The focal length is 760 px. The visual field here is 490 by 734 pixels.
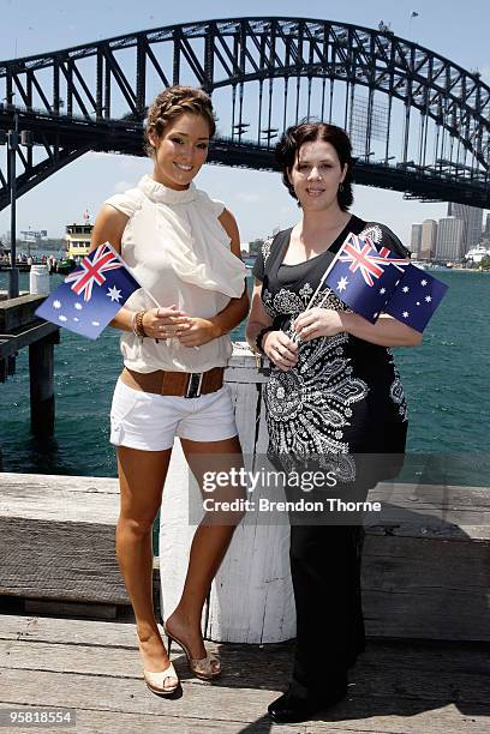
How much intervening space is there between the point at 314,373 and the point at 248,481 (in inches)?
19.2

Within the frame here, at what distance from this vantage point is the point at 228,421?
87.4 inches

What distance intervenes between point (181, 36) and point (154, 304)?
6200 centimetres

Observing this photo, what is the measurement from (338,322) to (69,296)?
78 cm

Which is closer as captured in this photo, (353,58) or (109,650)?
(109,650)

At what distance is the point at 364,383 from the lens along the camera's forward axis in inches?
79.7

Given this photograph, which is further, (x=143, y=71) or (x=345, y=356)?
(x=143, y=71)

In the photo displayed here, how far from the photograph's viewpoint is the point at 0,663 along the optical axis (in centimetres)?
213

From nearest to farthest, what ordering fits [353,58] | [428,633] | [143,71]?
[428,633] → [143,71] → [353,58]

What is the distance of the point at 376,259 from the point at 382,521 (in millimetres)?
857

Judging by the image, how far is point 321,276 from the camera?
2.06 meters

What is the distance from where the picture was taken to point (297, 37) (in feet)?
215

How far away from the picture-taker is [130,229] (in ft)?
6.86

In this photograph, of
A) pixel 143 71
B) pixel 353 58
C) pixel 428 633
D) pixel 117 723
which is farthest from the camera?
pixel 353 58

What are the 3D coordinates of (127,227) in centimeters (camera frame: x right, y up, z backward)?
(-32, 39, -210)

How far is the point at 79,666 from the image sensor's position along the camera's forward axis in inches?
85.0

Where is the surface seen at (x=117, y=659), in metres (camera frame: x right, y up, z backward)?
(-0.38, -0.86, -2.22)

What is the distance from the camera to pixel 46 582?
2422 millimetres

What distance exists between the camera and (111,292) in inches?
82.1

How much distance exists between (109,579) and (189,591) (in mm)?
308

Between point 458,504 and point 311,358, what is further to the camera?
point 458,504

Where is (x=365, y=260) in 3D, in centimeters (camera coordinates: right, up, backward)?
(32, 28, -199)

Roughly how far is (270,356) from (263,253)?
0.35 metres
